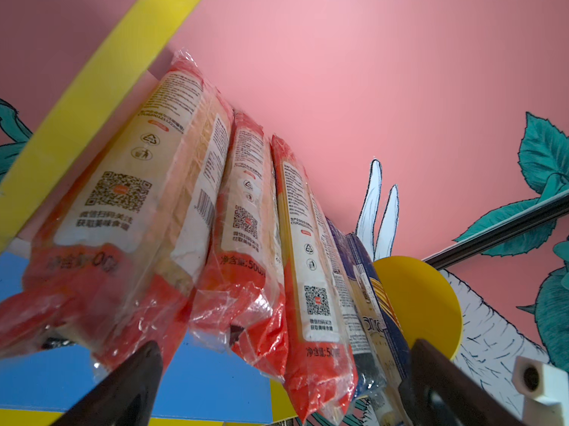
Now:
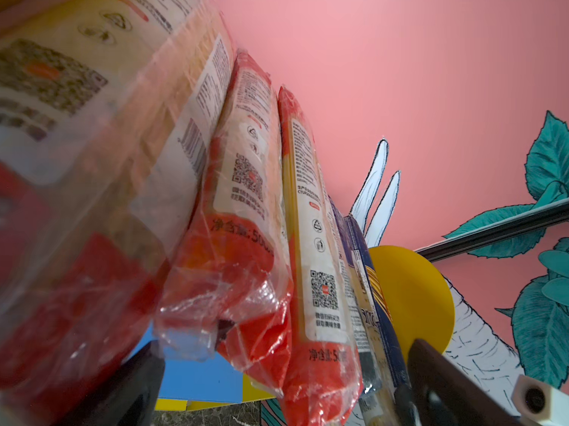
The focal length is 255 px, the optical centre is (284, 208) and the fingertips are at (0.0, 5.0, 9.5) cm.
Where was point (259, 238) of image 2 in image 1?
[254, 265]
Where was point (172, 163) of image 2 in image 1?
[192, 223]
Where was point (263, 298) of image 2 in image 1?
[260, 307]
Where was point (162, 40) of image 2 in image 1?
[178, 142]
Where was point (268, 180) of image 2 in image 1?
[262, 219]
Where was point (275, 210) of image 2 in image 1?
[269, 242]
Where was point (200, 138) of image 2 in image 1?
[209, 200]
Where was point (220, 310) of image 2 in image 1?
[230, 317]
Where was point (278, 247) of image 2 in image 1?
[270, 270]
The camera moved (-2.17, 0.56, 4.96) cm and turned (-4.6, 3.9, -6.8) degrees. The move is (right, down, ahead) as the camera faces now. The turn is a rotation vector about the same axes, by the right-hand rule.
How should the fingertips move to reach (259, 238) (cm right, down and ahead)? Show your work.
Same point in image 1: (254, 265)
Lens distortion: small
Without the rotation = (254, 265) rotated by (4.6, -3.9, 6.8) degrees = (231, 239)
Shift in x = 231 - 259 = -28 px
Pixels from centre = 231 - 284 = -53 px
Depth = (focal length * move right - pixels from centre * move ahead) / shift = (255 * (-2.17) - (-53) * 4.96) / (-28) = (-553.35 - (-262.88)) / (-28) = -290.47 / (-28) = 10.4 cm
Right of the camera = (x - centre x) * depth / focal length = (259 - 284) * 10.4 / 255 = -1.0 cm
Down from the camera = (y - centre y) * depth / focal length = (238 - 208) * 10.4 / 255 = 1.2 cm
From the fingertips = (right, down, depth) - fingertips = (-1.0, 1.2, 10.4) - (0.0, 5.0, 9.5) = (-1.0, -3.8, 0.9) cm
Between the fingers? no
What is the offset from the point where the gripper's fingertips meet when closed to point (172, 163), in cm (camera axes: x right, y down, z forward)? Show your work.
Same point in image 1: (192, 223)
Lens distortion: small, but non-square pixels can throw off triangulation
Depth ~ 9.7 cm
Right of the camera = (x - centre x) * depth / focal length = (172 - 284) * 9.7 / 255 = -4.3 cm
Down from the camera = (y - centre y) * depth / focal length = (163 - 208) * 9.7 / 255 = -1.7 cm
From the fingertips = (right, down, depth) - fingertips = (-4.3, -1.7, 9.7) - (0.0, 5.0, 9.5) = (-4.3, -6.7, 0.2) cm
Between the fingers? no
